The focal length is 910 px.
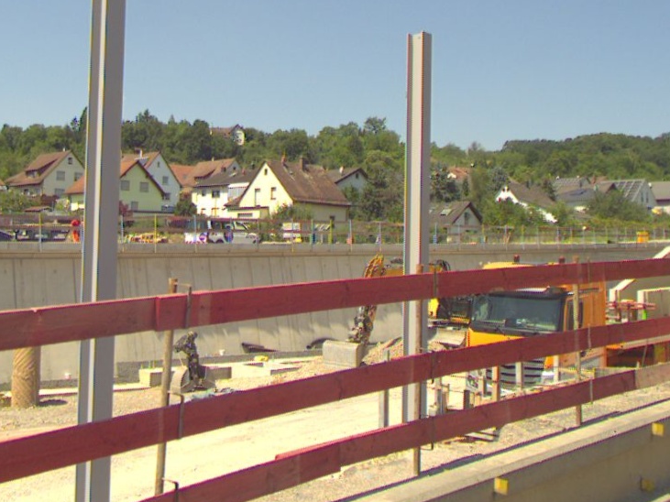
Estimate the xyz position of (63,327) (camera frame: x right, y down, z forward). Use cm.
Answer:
(-992, 276, 3249)

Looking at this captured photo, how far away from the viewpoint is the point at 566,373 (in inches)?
750

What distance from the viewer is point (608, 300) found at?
24.2 meters

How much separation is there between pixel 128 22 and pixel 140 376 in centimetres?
2755

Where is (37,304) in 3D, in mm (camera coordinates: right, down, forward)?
(-10748, 1926, 31783)

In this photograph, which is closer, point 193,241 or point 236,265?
point 193,241

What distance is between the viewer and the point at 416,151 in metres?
11.8

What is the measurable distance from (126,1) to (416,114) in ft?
15.8

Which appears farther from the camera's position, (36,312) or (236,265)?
(236,265)

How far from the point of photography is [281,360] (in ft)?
124

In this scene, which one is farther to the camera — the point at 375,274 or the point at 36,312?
the point at 36,312

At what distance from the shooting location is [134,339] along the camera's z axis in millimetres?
34711

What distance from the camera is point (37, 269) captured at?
32.0 m

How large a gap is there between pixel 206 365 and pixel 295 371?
3209 mm

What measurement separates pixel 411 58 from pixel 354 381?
65.8ft

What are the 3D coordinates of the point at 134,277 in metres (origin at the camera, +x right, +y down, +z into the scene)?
(-7.89, 1.02, 35.29)

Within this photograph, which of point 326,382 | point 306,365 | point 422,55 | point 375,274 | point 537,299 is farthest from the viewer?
point 306,365

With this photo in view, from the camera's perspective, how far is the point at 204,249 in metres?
38.8

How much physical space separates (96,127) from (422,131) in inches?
199

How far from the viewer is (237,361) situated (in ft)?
120

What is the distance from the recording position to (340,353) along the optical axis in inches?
1346

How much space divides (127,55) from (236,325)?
105 ft

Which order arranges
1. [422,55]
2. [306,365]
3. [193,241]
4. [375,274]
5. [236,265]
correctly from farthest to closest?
[236,265], [193,241], [306,365], [422,55], [375,274]
